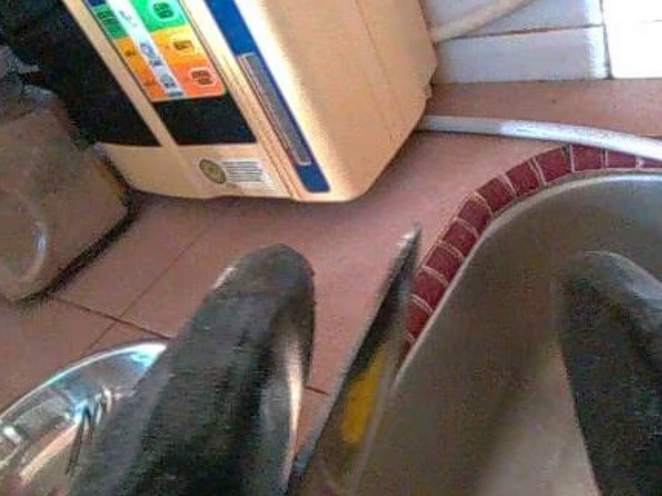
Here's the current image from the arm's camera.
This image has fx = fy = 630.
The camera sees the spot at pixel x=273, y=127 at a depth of 335 mm.
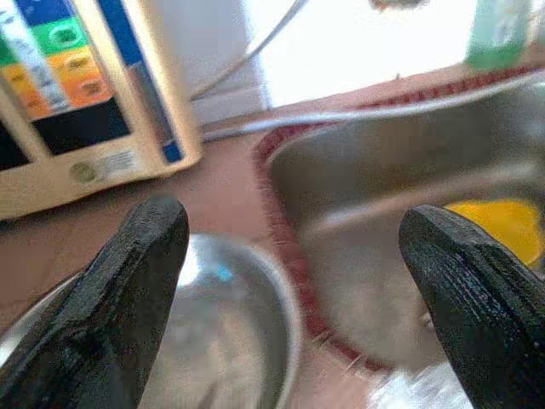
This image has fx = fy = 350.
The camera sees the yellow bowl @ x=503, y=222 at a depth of 378 mm.
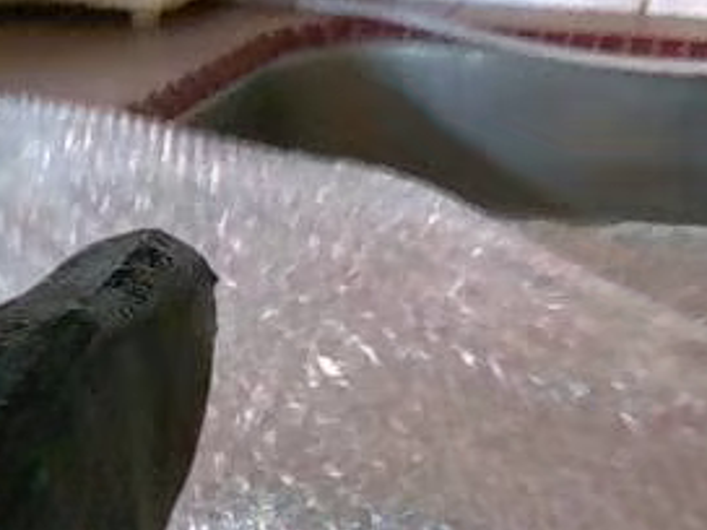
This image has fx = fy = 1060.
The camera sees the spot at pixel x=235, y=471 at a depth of 275 mm.
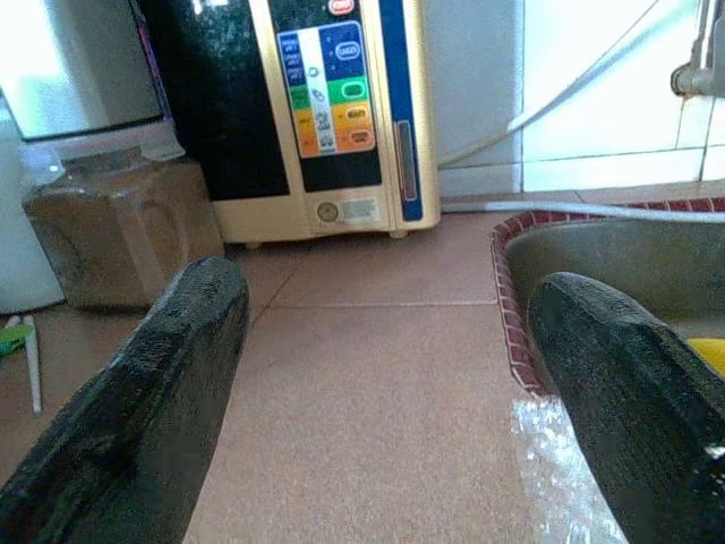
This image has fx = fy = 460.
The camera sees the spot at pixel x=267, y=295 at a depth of 389 mm.
